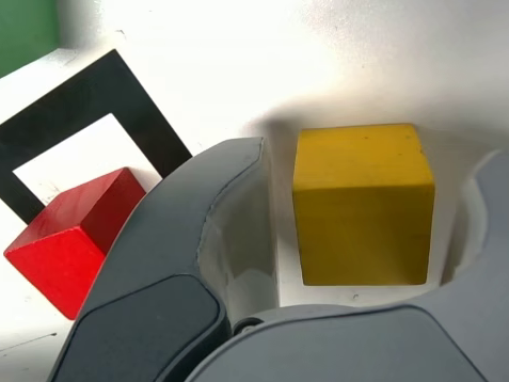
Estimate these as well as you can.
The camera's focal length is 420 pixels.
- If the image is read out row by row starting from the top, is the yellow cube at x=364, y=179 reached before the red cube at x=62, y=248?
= yes
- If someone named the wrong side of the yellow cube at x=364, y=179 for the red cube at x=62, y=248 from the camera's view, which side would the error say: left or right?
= right
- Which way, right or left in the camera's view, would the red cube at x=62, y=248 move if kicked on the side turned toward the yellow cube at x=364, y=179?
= left
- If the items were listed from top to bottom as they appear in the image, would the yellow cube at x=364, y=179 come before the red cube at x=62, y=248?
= yes
